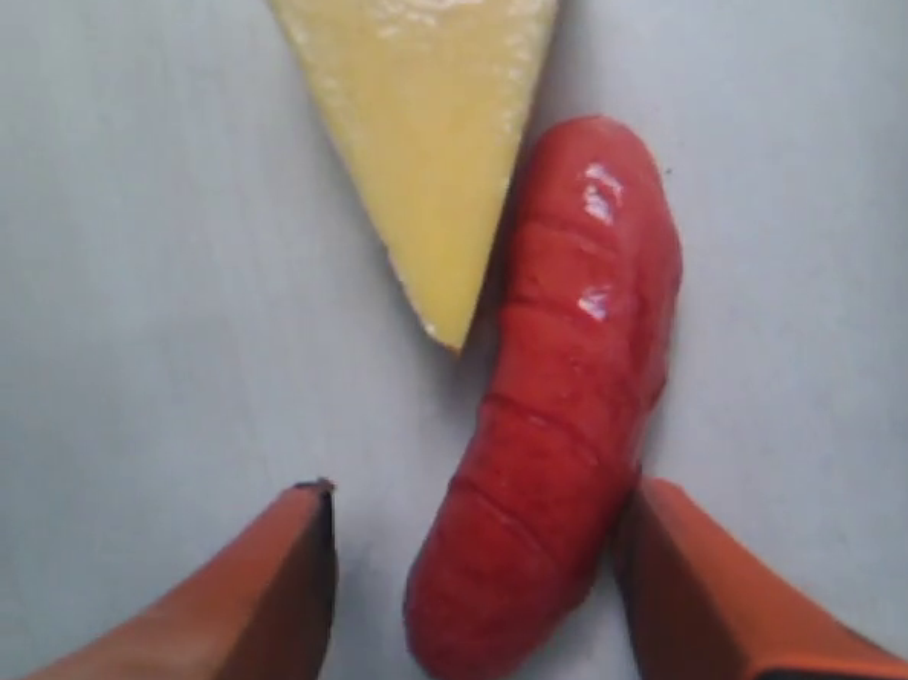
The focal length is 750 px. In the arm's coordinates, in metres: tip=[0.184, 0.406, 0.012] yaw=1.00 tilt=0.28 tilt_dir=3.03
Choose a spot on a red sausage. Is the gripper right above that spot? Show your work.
Red sausage: pixel (560, 411)
Where the gripper would land: (483, 536)
Error right in the picture ≈ 0.012 m
Error up in the picture ≈ 0.022 m
Picture right, in the arm's axes = (cos(yaw), sin(yaw)) = (cos(1.00), sin(1.00)) = (0.540, 0.841)
Picture up, in the arm's axes = (-sin(yaw), cos(yaw)) = (-0.841, 0.540)
Move = error right × picture right + error up × picture up = 0.012 × (0.540, 0.841) + 0.022 × (-0.841, 0.540) = (-0.012, 0.022) m
Target = tip + move = (0.184, 0.406) + (-0.012, 0.022) = (0.172, 0.428) m
Length of the move = √((-0.012)² + 0.022²) = 0.025 m
Lined up (within 0.02 m)? 0.025 ≥ 0.02, so no
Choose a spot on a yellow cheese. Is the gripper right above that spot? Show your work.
Yellow cheese: pixel (427, 124)
Where the gripper would land: (483, 536)
Error right in the picture ≈ -0.007 m
Error up in the picture ≈ 0.062 m
Picture right, in the arm's axes = (cos(yaw), sin(yaw)) = (cos(1.00), sin(1.00)) = (0.540, 0.841)
Picture up, in the arm's axes = (-sin(yaw), cos(yaw)) = (-0.841, 0.540)
Move = error right × picture right + error up × picture up = -0.007 × (0.540, 0.841) + 0.062 × (-0.841, 0.540) = (-0.056, 0.028) m
Target = tip + move = (0.184, 0.406) + (-0.056, 0.028) = (0.128, 0.434) m
Length of the move = √((-0.056)² + 0.028²) = 0.063 m
Lined up (within 0.02 m)? 0.063 ≥ 0.02, so no
